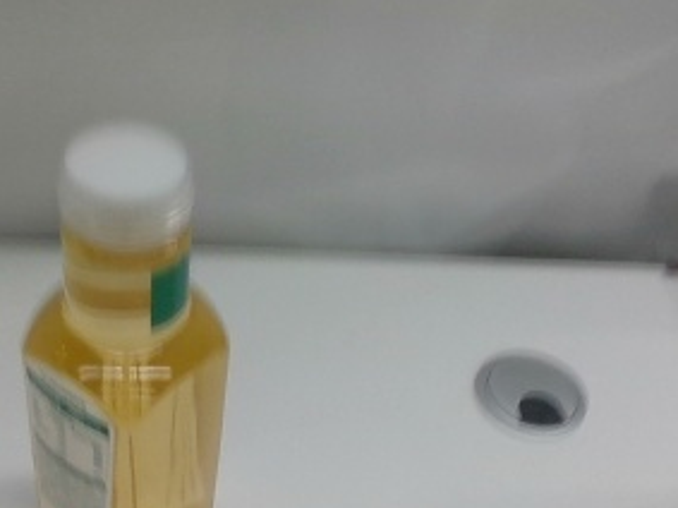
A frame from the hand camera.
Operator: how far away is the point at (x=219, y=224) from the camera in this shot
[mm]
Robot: ~617 mm.
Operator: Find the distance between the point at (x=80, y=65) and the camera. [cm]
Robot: ~53 cm.
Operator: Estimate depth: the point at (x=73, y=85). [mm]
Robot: ~538 mm.
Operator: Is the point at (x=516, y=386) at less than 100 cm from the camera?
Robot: Yep.
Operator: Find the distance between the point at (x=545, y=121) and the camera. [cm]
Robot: ~60 cm.
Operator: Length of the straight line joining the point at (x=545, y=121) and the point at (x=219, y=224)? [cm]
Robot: ~19 cm.
